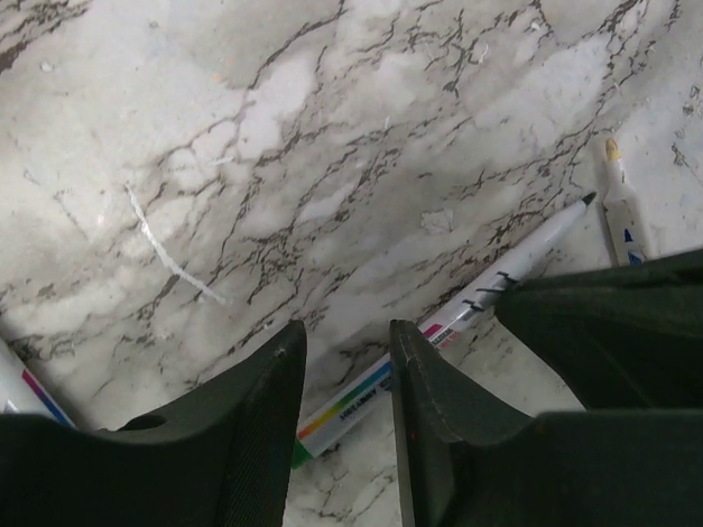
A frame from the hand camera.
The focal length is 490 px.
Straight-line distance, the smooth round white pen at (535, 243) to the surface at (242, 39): 0.114 meters.
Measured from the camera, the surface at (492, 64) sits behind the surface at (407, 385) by 0.058 meters.
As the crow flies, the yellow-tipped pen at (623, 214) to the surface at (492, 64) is 0.069 meters.
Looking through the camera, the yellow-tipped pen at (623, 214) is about 0.164 meters away.
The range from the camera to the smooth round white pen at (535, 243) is 0.167 meters.
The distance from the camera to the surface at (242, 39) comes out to 0.141 meters.
